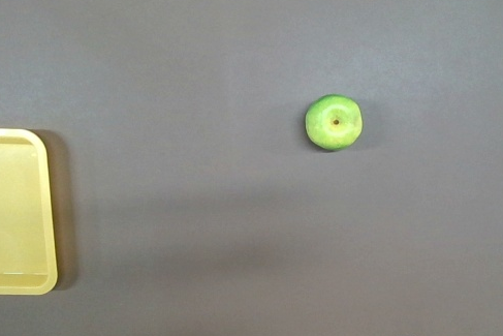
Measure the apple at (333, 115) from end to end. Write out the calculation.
Physical size ≈ 7.7 cm
Endpoints: (333, 94), (333, 150)
Apparent size = 150 - 94 = 56 px
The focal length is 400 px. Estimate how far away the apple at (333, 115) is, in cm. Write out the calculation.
Distance = focal length × physical size / apparent size = 400 × 7.7 / 56 = 55.0 cm
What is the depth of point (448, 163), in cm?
62.5
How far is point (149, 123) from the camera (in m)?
0.616
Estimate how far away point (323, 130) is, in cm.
55.6
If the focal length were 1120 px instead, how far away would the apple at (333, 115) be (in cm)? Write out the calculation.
Distance = focal length × physical size / apparent size = 1120 × 7.7 / 56 = 154.0 cm
